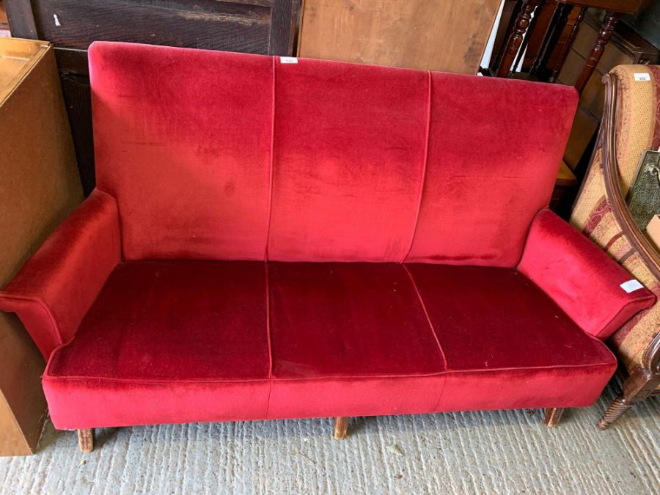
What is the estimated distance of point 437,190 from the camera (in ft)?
5.38

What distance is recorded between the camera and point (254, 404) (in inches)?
51.4

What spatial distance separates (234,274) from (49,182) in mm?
604

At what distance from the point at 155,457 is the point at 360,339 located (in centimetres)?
68

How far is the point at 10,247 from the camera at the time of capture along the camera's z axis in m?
1.24

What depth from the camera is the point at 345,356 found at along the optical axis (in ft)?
4.42

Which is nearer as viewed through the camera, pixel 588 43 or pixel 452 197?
pixel 452 197

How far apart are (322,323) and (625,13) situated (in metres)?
1.52

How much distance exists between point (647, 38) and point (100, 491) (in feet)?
8.60

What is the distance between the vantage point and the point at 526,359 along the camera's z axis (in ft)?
4.66

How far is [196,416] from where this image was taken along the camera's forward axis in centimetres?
130

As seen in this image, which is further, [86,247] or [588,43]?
[588,43]

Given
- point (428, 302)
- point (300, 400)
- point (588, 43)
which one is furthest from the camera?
point (588, 43)

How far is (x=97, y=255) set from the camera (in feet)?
4.54

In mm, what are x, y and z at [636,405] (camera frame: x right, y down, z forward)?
(1114, 574, 1817)

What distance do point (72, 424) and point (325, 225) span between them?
2.93 ft

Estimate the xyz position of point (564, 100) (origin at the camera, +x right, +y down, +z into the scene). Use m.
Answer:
(0.77, -0.49, 1.65)

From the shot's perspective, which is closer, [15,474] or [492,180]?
[15,474]

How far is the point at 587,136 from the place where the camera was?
2.20m

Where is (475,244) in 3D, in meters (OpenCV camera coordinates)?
(0.51, -0.01, 1.74)

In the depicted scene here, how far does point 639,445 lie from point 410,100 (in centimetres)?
138

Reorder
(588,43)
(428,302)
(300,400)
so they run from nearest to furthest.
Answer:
(300,400), (428,302), (588,43)

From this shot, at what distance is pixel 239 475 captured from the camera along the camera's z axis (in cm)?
142
